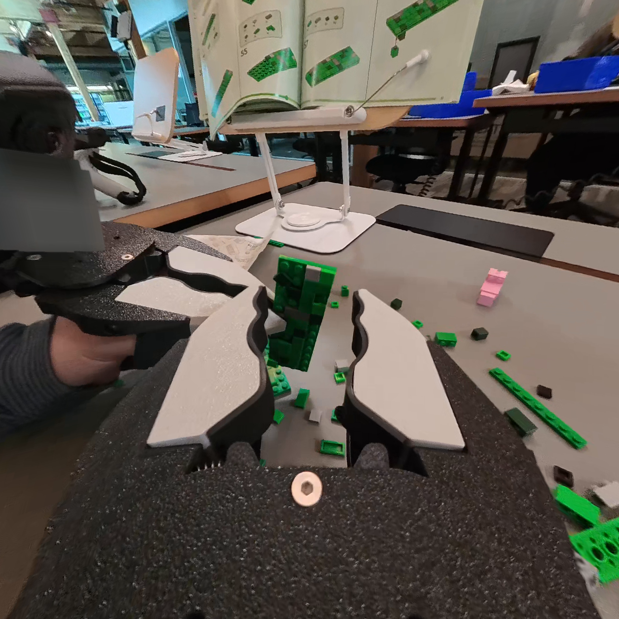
[request] Tell me how far into the scene the white stand located at (308, 227) sits, measured from the camera. [inches]
[reply] 17.7
[request] The long green plate located at (535, 407) is how far from the camera, in inches?
[reply] 7.2
[request] Which lies at a shorter distance from the camera: the spot at pixel (482, 57) or the spot at pixel (521, 432)?
[reply] spot at pixel (521, 432)
